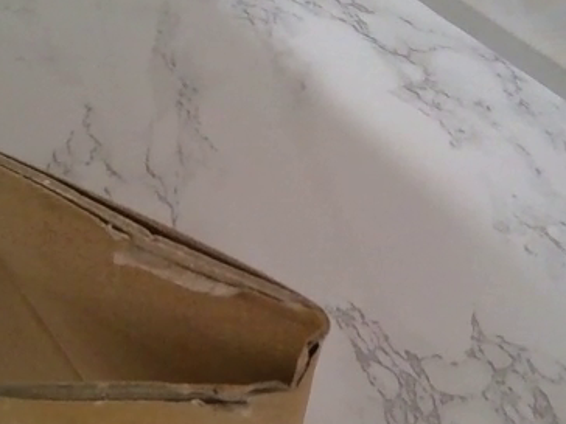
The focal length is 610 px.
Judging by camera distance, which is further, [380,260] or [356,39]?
[356,39]

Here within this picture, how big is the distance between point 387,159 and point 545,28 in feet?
0.443

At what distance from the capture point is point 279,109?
0.299m

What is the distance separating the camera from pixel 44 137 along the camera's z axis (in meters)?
0.283

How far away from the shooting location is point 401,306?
239 millimetres

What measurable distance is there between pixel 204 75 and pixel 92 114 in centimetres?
5.8

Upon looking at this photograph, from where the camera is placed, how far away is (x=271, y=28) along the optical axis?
334 millimetres

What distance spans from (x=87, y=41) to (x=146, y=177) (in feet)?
0.319

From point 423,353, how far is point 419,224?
6.0 cm

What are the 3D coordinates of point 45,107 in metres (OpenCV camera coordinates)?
(-0.112, -0.049, 0.293)

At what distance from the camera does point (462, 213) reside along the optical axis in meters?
0.267

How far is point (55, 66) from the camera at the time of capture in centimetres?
31.0

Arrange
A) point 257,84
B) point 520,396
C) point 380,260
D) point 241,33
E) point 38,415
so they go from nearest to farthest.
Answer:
point 38,415 → point 520,396 → point 380,260 → point 257,84 → point 241,33

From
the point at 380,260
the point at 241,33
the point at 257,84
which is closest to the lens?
the point at 380,260

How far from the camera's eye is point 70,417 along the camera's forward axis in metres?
0.076

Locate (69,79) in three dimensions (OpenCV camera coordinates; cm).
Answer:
(-10.5, -6.4, 30.5)

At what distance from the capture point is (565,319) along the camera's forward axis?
23.9 centimetres

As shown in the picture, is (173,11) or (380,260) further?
(173,11)

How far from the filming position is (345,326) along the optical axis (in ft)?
0.765

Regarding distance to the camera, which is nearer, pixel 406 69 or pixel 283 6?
pixel 406 69

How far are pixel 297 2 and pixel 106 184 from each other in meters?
0.155

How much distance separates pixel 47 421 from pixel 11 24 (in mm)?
301

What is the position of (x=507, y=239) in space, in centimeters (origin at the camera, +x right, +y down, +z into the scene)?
(9.5, 1.2, 26.0)
